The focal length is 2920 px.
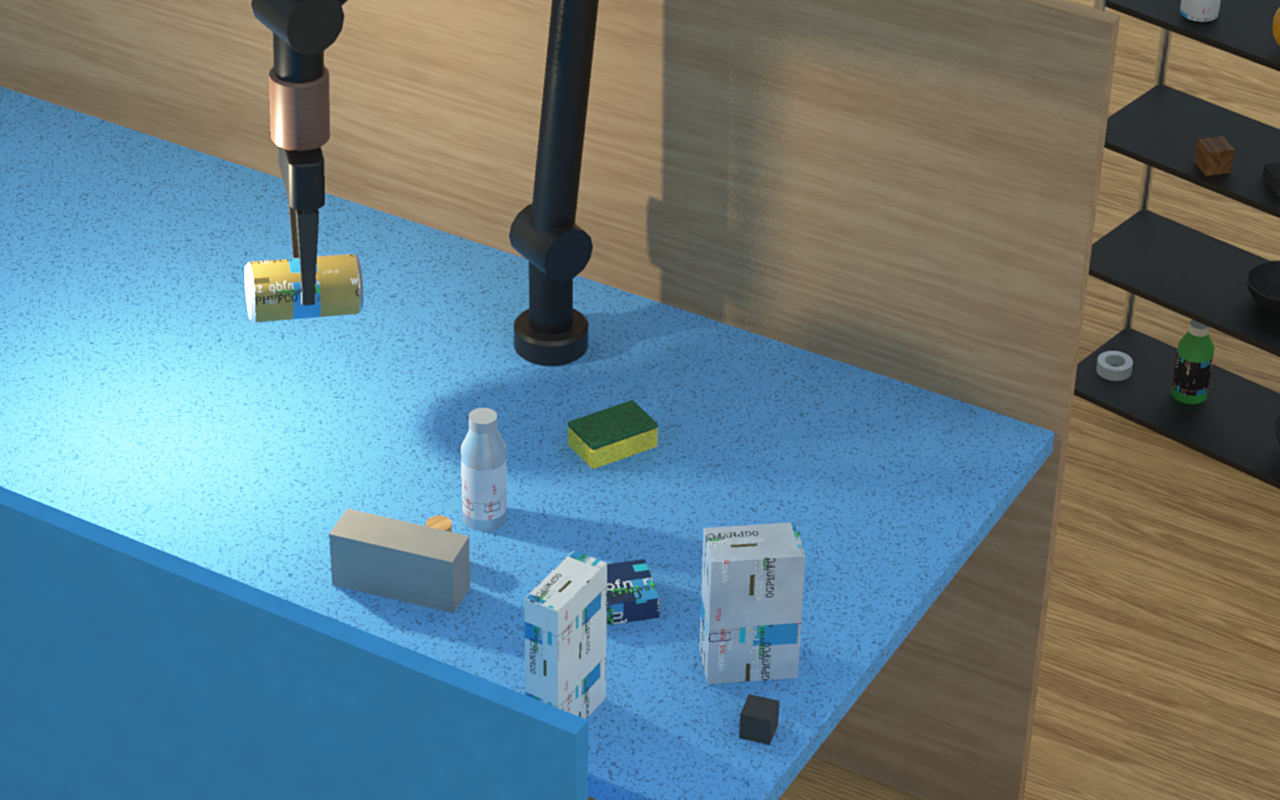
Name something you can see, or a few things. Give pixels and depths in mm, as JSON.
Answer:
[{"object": "box", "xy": [751, 602], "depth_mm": 2900}]

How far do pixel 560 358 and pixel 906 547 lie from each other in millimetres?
505

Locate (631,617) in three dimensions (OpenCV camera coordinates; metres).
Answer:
(-0.009, 0.226, 3.030)

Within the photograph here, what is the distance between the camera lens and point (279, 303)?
3.14 meters

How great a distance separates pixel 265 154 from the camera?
3.75m

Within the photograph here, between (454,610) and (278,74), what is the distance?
0.58m

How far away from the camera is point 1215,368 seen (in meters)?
4.51

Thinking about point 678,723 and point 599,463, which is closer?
point 678,723

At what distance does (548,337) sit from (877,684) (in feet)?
2.12

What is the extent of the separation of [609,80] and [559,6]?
0.22 meters

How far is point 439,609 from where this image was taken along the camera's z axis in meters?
3.04

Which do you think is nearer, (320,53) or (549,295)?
(320,53)

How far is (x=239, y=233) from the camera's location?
11.954 ft

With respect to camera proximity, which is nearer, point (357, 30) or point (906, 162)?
point (906, 162)

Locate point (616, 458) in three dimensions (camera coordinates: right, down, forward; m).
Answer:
(-0.026, 0.065, 3.260)

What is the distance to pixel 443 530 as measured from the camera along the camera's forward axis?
9.991 feet

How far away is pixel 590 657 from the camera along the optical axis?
9.420 ft

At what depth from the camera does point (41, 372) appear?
11.119 ft
